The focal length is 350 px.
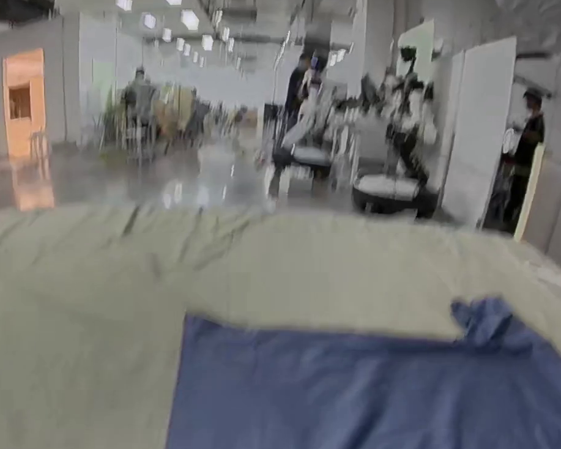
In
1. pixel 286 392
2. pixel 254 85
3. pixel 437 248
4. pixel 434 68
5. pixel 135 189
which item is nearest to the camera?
pixel 286 392

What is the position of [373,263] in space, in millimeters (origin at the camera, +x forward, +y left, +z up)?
(762, -207, -81)

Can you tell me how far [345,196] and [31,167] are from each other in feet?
15.58

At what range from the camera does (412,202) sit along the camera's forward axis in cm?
276.9

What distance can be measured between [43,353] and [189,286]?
0.869 feet

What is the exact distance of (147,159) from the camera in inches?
198.93

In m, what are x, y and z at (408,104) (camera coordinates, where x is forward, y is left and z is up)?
(2.630, -1.014, 0.983)

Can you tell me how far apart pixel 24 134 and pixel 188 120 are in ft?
11.14

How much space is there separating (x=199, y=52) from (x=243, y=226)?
6.75 metres

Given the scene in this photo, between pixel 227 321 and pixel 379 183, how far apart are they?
256.7cm

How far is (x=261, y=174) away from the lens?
4425mm

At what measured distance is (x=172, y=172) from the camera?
425.1 centimetres

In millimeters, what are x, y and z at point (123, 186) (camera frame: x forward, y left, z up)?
(3527, 1661, 467)

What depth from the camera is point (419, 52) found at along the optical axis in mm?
3736

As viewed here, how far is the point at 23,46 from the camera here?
5.33m

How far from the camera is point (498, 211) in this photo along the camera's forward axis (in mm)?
3962

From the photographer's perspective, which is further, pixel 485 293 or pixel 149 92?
pixel 149 92

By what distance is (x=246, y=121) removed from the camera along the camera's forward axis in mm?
6883

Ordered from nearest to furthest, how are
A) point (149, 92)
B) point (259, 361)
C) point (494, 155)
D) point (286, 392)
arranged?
point (286, 392) < point (259, 361) < point (494, 155) < point (149, 92)

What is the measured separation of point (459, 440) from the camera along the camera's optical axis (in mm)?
313

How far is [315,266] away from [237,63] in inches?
269.76

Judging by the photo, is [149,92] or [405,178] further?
[149,92]
